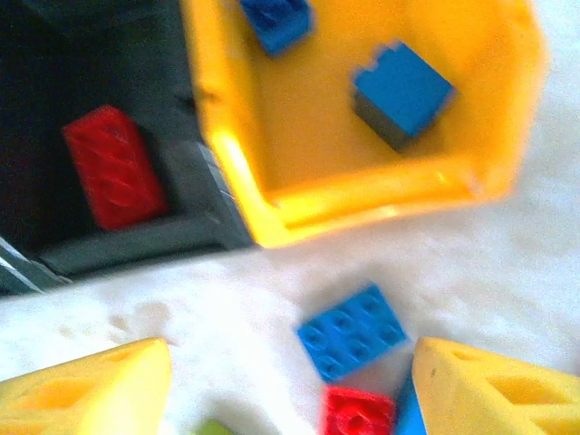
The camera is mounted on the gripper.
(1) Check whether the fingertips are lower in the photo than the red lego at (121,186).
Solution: Yes
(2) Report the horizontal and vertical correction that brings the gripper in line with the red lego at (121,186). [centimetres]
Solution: 9.4 cm to the left; 0.4 cm up
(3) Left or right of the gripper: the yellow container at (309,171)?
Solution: Right
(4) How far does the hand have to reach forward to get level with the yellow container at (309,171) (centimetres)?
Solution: 12.7 cm
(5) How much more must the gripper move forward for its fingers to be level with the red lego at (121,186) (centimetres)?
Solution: 11.8 cm
